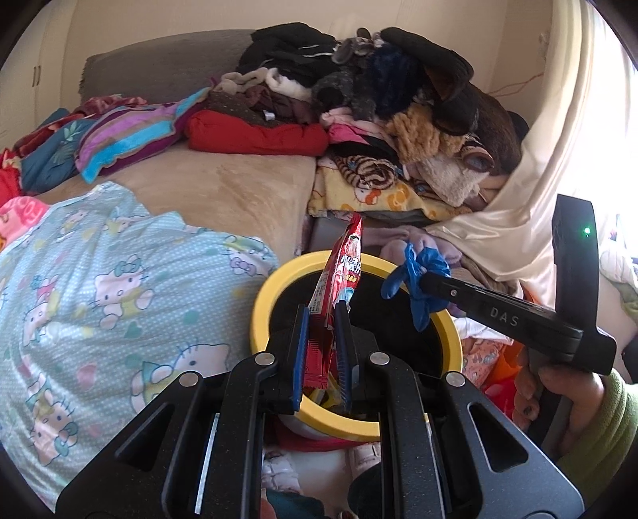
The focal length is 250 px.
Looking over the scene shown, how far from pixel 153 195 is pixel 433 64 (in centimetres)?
90.9

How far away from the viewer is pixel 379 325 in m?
0.41

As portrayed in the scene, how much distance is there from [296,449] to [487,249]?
0.81 metres

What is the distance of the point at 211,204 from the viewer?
46.8 centimetres

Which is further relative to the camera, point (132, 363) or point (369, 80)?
point (369, 80)

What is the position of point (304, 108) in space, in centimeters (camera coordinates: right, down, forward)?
(-5.5, -56.6, 83.3)

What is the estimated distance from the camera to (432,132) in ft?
2.24

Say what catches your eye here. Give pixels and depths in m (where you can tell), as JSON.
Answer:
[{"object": "red snack wrapper", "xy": [342, 280], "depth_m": 0.137}, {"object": "crumpled blue glove", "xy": [418, 297], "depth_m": 0.206}, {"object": "light-blue cartoon blanket", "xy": [100, 288]}, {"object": "bed", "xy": [223, 192], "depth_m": 0.520}, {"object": "cream curtain", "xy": [530, 200]}, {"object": "yellow-rimmed black bin", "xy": [275, 280], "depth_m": 0.303}]

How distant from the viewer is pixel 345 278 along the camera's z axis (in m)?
0.14

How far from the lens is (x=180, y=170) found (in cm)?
58.2

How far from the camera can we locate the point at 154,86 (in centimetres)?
103.6

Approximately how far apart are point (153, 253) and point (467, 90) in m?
0.97

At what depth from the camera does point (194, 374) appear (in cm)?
6.8

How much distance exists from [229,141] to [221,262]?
0.55 meters

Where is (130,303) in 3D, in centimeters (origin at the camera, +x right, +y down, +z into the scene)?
(-24.4, 6.4, 24.4)

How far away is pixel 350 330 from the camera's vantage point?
9.6cm

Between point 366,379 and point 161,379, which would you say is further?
point 161,379
